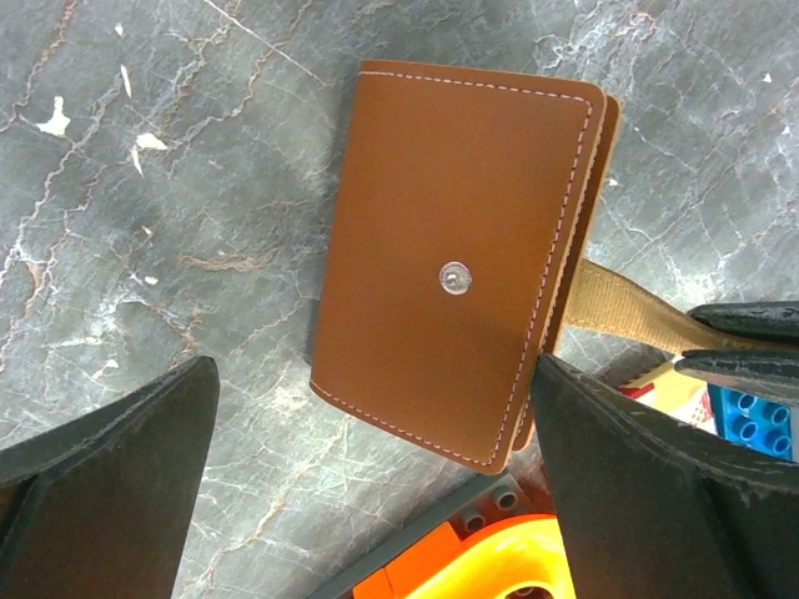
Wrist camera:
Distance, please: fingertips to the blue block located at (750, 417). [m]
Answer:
0.183m
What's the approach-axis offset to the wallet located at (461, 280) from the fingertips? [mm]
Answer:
15mm
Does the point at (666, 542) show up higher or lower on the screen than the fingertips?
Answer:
lower
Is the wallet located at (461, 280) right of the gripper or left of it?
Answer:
right
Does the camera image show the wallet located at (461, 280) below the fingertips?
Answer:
no
